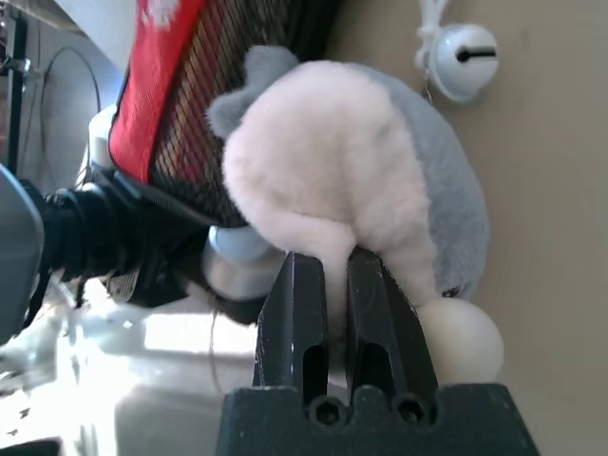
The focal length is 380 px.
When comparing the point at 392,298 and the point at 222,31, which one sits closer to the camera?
the point at 392,298

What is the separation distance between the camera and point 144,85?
161mm

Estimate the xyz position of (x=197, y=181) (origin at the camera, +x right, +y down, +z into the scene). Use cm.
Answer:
(-4.3, -2.0, 16.0)

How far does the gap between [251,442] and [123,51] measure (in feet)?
0.801

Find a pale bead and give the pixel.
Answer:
[461,343]

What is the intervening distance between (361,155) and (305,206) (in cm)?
2.2

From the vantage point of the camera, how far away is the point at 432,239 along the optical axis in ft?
0.350

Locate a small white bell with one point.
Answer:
(461, 57)

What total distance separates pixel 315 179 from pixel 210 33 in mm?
80

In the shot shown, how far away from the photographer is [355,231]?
0.368 ft

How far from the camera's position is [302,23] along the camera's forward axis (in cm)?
15.1

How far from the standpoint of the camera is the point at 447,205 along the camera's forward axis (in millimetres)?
104

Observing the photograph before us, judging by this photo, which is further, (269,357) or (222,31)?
(222,31)

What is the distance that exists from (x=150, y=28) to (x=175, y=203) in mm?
75

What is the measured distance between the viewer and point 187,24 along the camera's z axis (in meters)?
0.144

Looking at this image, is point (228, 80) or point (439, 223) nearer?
point (439, 223)

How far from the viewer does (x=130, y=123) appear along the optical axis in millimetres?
170

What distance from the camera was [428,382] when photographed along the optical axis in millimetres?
72

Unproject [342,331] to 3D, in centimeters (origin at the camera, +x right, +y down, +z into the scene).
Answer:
(1.2, 2.9, 10.4)

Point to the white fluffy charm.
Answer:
(332, 161)
